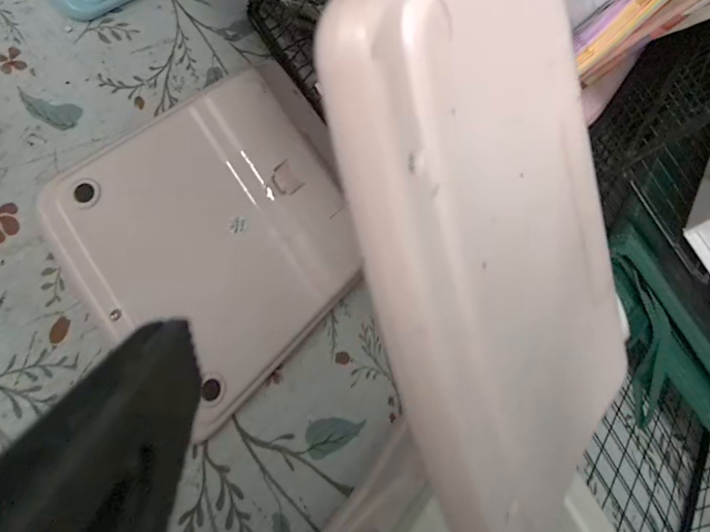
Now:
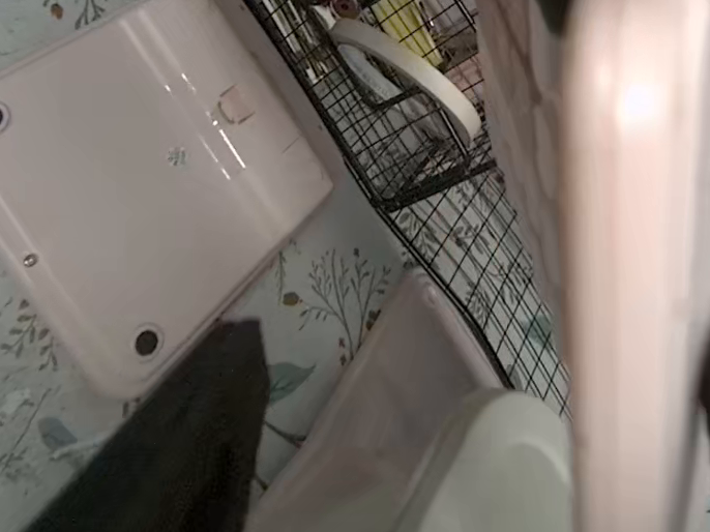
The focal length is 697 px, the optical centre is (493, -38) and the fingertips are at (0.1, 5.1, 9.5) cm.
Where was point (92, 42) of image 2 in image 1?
[167, 127]
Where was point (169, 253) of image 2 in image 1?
[230, 310]
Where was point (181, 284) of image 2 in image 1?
[241, 338]
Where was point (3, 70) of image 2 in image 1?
[95, 154]
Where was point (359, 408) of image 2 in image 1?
[400, 463]
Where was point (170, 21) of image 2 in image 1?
[231, 105]
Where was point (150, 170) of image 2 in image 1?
[215, 236]
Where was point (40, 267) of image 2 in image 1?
[123, 321]
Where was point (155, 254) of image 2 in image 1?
[219, 310]
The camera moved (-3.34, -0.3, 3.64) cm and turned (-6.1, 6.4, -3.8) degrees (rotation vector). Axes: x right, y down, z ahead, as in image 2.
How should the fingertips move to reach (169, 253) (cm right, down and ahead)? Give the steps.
Match in image 1: (230, 310)
Lens distortion: small
With the camera's turn undone = (230, 310) rotated by (6.1, -6.4, 3.8) degrees = (131, 216)
Disparity in x = 131 - 169 = -38 px
Pixels from centre = 131 - 493 = -362 px
Depth = (focal length * move right - pixels from centre * move ahead) / disparity = (697 * (-3.34) - (-362) * 3.64) / (-38) = (-2327.98 - (-1317.68)) / (-38) = -1010.3 / (-38) = 26.6 cm
Right of the camera: about -12.4 cm
Down from the camera: about 10.4 cm
Offset = (right, down, depth) - fingertips = (-12.4, 10.4, 26.6) - (0.1, 5.1, 9.5) = (-12.5, 5.3, 17.1) cm
Would closing now pinch that exact spot? no
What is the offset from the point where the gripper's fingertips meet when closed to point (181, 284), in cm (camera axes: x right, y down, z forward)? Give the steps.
Match in image 1: (241, 338)
Lens distortion: small, but non-square pixels can throw off triangulation
Depth: about 26.7 cm
Right of the camera: about -11.9 cm
Down from the camera: about 11.5 cm
Offset = (right, down, depth) - fingertips = (-11.9, 11.5, 26.7) - (0.1, 5.1, 9.5) = (-12.0, 6.4, 17.2) cm
Would closing now pinch that exact spot? no
